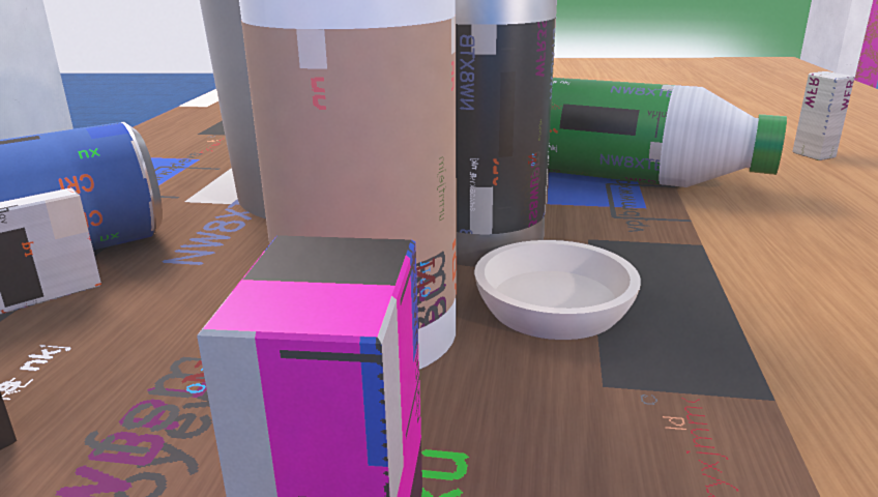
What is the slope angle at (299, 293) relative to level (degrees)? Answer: 0
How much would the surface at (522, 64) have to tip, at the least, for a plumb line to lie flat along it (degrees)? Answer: 0
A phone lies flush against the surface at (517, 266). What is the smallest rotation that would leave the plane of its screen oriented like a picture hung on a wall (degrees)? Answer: 26
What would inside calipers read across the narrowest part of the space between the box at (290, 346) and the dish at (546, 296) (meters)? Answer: 0.076
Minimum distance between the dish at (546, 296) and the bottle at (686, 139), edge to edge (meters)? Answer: 0.105
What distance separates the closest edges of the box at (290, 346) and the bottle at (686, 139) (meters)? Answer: 0.239
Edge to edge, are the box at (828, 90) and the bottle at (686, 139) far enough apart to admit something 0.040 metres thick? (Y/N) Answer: Y
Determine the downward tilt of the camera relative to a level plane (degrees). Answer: 24
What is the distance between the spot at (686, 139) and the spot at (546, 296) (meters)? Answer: 0.142
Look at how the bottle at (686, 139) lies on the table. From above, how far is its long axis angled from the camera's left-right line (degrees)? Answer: 23
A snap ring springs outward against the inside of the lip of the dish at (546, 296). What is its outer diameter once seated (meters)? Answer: 0.053
